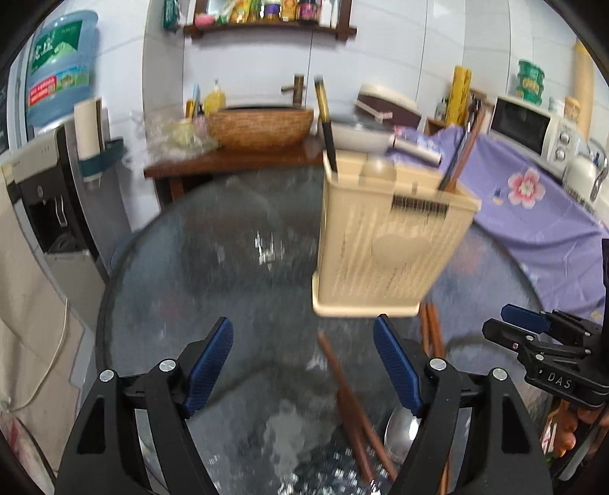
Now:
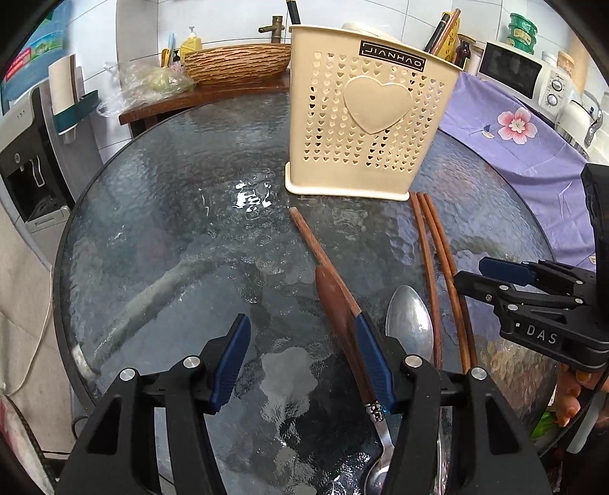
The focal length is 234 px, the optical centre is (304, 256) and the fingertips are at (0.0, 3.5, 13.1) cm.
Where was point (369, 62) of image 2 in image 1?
[398, 216]
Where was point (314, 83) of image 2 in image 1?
[347, 237]
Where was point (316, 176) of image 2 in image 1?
[341, 301]
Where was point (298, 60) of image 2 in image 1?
[333, 217]
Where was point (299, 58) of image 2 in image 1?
[335, 216]
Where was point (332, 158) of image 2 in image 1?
[355, 288]
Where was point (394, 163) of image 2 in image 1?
[409, 288]
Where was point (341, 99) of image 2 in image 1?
[369, 249]
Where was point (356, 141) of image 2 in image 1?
[377, 276]
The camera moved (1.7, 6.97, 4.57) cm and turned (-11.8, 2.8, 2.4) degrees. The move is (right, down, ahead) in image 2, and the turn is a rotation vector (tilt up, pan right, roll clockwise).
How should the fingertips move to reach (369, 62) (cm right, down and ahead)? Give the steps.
In image 1: (398, 216)
Lens distortion: too large to triangulate
Estimated depth ≈ 12.1 cm
Right of the camera ≈ 4.7 cm
Down from the camera ≈ -14.0 cm
From the fingertips = (right, down, depth) - fingertips = (4.7, -14.0, 12.1) - (0.0, 3.5, 13.1) = (4.7, -17.5, -1.0) cm
Between the fingers? no
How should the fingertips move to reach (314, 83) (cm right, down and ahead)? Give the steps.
In image 1: (347, 237)
Lens distortion: too large to triangulate
Estimated depth ≈ 13.6 cm
Right of the camera ≈ 0.8 cm
Down from the camera ≈ -12.5 cm
From the fingertips = (right, down, depth) - fingertips = (0.8, -12.5, 13.6) - (0.0, 3.5, 13.1) = (0.8, -16.0, 0.5) cm
Between the fingers? no
